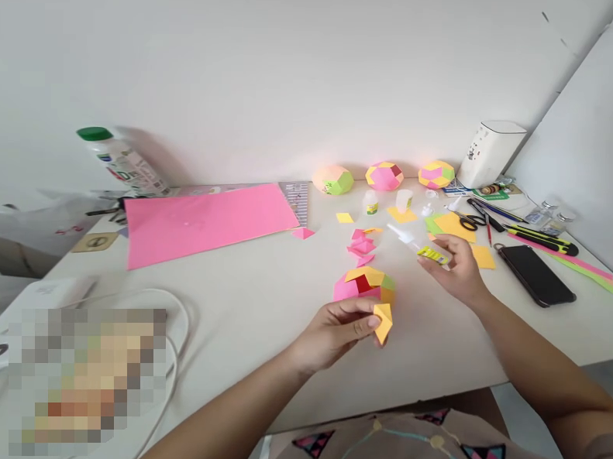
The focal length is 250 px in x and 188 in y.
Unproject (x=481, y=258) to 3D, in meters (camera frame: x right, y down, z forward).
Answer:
(0.339, 0.080, 0.421)

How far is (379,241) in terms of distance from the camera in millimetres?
489

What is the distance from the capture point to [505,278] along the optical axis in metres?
0.372

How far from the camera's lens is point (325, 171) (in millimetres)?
579

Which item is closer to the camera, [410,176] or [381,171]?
[381,171]

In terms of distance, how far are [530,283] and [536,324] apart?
89 mm

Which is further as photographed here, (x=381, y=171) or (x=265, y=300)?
(x=381, y=171)

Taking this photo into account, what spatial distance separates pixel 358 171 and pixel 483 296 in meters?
0.456

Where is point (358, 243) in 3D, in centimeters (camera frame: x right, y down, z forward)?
(10.3, 3.8, 49.2)

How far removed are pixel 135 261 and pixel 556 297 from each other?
743 millimetres

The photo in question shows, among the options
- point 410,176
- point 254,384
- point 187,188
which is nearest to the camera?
point 254,384

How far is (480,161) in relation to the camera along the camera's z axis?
1.629ft

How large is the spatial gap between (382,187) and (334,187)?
121mm

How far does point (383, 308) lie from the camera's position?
26.0cm

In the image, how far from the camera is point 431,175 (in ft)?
1.789

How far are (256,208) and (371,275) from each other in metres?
0.359

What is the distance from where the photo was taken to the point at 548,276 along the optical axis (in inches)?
13.84

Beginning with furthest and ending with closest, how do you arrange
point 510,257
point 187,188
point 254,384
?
point 187,188, point 510,257, point 254,384

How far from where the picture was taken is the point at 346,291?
1.142ft

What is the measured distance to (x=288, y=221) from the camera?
1.877 feet

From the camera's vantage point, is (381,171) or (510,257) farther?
(381,171)

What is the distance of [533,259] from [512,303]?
13.7 centimetres

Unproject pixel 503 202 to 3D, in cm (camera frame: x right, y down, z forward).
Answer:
(49.8, -8.8, 52.0)
